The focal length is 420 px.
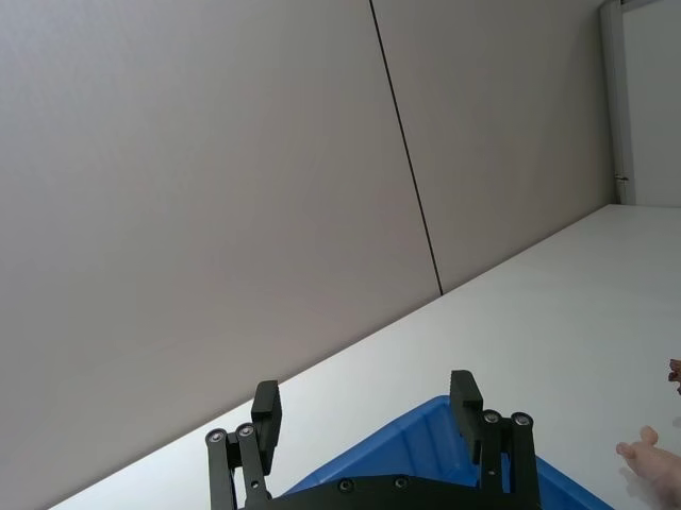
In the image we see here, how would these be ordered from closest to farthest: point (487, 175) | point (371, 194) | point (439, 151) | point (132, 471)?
point (132, 471) → point (371, 194) → point (439, 151) → point (487, 175)

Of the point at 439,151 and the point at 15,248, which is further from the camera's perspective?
the point at 439,151

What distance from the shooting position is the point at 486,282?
2.169 feet

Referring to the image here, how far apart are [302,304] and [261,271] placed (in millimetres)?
75

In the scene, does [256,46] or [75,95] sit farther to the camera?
[256,46]

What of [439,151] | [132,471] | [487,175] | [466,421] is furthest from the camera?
[487,175]

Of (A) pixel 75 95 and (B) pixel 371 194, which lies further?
(B) pixel 371 194

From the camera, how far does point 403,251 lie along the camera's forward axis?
0.63m

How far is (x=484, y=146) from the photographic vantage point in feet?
2.18

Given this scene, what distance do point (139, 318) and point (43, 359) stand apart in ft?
0.33

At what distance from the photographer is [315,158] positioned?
54.5cm

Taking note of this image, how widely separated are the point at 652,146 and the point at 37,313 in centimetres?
92.8

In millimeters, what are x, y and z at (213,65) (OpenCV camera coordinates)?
(-146, -208, 473)

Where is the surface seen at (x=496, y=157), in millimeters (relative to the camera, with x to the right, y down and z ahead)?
(250, -148, 678)

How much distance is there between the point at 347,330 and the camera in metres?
0.60

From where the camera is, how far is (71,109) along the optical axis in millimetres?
421

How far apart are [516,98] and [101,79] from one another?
0.59 meters

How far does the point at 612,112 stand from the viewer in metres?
0.76

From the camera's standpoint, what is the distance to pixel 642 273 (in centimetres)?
55.8

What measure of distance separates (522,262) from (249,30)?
1.750 feet

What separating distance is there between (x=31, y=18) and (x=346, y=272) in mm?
439

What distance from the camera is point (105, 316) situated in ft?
1.50

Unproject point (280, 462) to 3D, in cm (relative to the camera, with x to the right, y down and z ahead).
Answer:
(-6.3, 21.8, 42.4)
